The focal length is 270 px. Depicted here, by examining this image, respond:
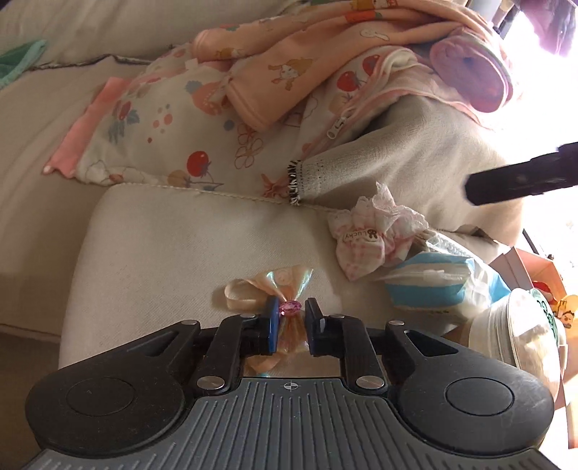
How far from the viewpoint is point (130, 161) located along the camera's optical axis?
0.26 metres

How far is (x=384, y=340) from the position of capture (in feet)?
0.29

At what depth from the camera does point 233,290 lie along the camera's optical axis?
0.539 feet

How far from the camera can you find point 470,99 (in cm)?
18.4

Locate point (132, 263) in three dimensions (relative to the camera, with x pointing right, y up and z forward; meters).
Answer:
(-0.102, -0.016, 0.153)

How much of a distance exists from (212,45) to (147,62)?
33.9cm

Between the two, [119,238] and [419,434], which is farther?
[119,238]

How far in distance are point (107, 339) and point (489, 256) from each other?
0.43m

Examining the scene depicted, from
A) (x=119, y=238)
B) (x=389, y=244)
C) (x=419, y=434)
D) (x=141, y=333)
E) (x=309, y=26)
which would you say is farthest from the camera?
(x=309, y=26)

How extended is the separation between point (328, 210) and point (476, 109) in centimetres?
17.6

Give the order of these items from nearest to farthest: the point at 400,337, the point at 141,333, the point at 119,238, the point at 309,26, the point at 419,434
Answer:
the point at 419,434, the point at 400,337, the point at 141,333, the point at 119,238, the point at 309,26

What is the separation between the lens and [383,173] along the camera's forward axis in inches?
8.07

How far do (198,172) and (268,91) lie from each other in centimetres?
11.4

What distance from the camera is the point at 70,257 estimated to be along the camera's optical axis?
20.4 centimetres

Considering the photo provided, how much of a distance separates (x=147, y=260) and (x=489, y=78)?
30.8cm

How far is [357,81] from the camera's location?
19.5cm

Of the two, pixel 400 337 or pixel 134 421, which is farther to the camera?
pixel 400 337

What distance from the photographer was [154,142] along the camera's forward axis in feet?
0.85

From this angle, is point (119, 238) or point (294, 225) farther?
point (294, 225)

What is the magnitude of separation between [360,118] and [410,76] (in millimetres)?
61

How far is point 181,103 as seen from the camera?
26.2 cm

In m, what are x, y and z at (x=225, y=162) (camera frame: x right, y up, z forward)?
(-0.069, 0.082, 0.277)

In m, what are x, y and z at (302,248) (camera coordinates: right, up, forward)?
(0.009, -0.007, 0.207)
